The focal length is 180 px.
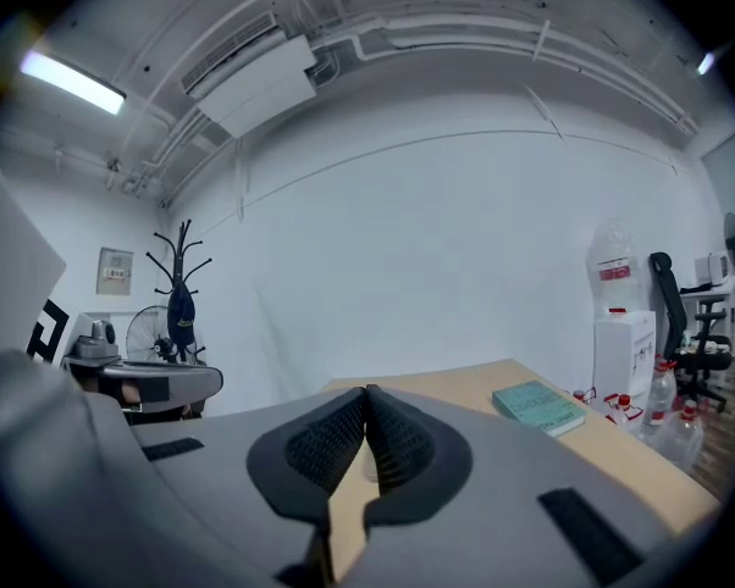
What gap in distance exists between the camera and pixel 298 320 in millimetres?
1227

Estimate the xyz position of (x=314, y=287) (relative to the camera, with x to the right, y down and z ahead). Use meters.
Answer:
(-0.355, -0.045, 1.207)

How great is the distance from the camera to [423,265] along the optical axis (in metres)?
1.038

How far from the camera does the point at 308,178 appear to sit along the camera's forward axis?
1281mm

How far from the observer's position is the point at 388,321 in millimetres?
1069

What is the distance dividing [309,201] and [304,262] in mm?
472

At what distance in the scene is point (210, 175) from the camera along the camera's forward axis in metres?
1.691

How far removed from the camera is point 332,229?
47.14 inches

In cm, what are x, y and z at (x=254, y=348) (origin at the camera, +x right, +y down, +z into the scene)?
(-91.2, 44.1, 132.9)

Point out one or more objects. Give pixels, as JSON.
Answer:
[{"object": "teal book", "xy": [539, 409]}]

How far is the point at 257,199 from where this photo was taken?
1413 mm

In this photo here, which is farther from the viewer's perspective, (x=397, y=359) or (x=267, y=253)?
(x=267, y=253)

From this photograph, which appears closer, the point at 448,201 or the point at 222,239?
the point at 448,201

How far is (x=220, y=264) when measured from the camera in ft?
4.906

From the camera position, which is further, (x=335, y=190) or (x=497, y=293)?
(x=335, y=190)

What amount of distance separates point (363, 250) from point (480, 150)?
1086 mm

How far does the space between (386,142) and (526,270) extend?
1282mm

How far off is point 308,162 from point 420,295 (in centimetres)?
137.3
